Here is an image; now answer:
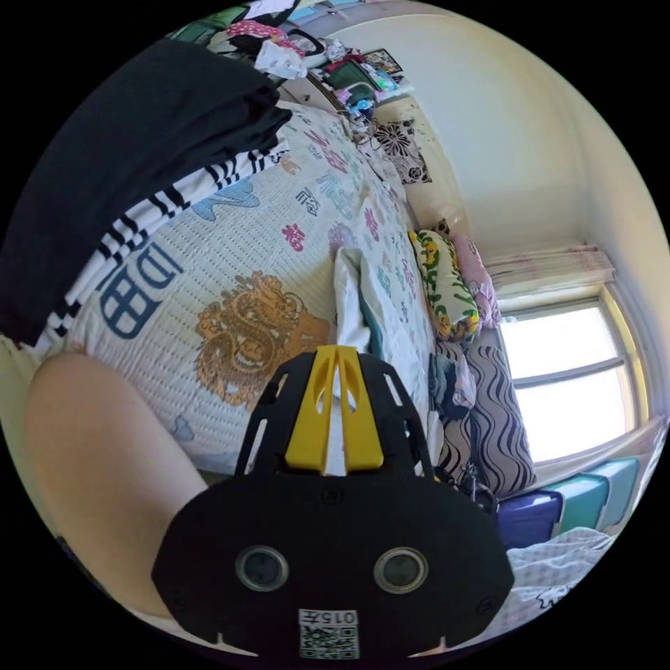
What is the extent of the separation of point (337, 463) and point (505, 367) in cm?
179.2

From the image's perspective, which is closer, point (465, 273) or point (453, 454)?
point (453, 454)

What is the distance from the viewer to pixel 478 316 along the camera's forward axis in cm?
144.7

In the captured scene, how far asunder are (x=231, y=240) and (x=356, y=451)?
300 mm

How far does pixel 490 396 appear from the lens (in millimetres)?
1243

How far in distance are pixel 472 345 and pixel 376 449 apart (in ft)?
6.717

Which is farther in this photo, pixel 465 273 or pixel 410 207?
pixel 410 207

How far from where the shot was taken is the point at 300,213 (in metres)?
0.370

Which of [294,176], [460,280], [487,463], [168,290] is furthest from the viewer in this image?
[460,280]

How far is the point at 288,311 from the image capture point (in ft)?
1.050

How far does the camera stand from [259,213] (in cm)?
28.1

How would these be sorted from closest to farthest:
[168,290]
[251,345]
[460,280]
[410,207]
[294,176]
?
[168,290], [251,345], [294,176], [460,280], [410,207]

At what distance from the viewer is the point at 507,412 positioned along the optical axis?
111.9cm

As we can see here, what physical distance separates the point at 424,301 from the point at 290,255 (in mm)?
1487

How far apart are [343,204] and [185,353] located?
0.639 m

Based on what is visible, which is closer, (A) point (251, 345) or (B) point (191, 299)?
(B) point (191, 299)

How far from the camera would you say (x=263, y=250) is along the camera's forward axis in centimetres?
28.3

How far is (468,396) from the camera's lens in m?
1.141

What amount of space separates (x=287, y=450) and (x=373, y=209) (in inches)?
40.17

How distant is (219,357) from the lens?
0.690ft

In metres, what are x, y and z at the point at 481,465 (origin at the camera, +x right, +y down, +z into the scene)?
(1.022, 0.890, 1.021)

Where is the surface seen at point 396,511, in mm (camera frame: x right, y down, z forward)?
(16, 47, 41)

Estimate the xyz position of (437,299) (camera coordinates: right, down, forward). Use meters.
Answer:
(0.851, -0.370, 1.564)
